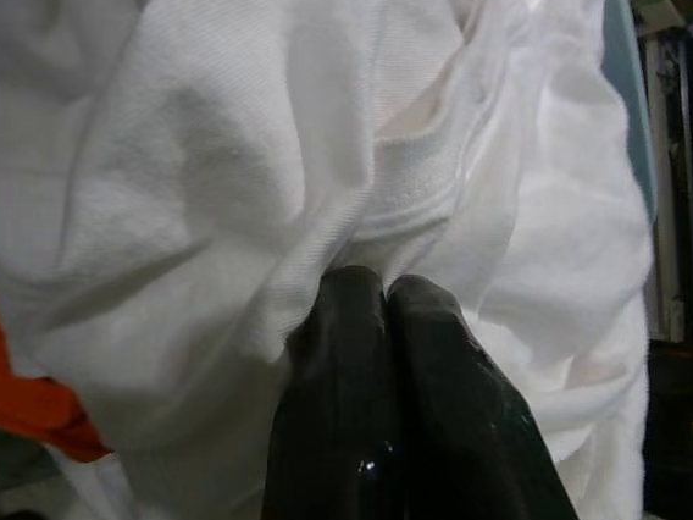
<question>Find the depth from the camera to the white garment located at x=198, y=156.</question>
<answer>0.084 m</answer>
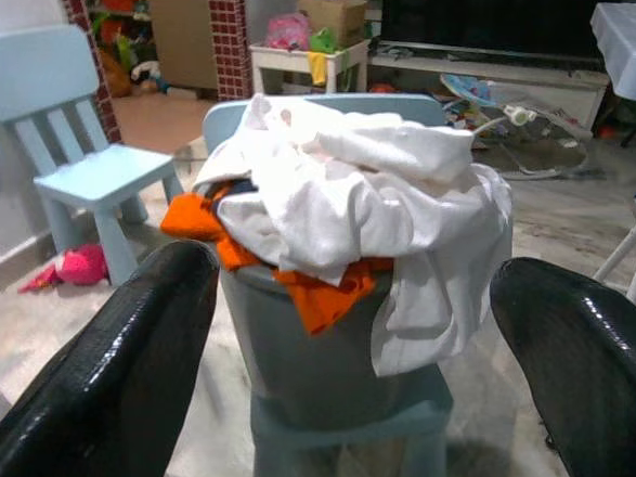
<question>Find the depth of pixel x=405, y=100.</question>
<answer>0.679 m</answer>
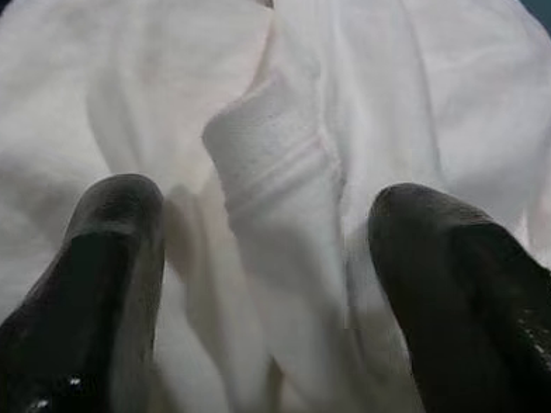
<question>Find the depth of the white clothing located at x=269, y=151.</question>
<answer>0.108 m</answer>
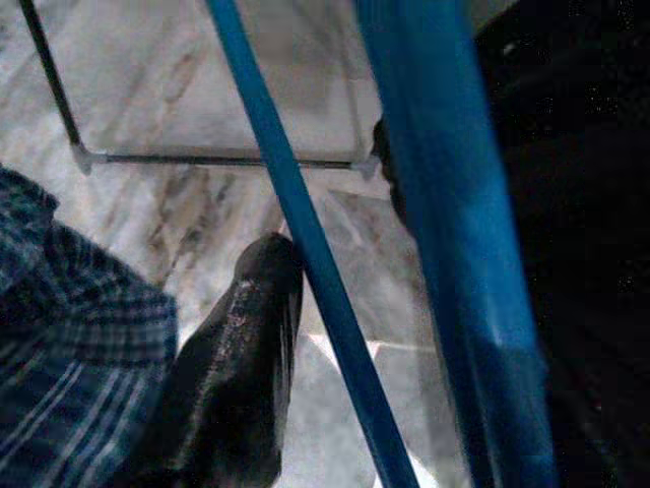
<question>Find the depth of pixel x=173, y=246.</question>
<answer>0.749 m</answer>
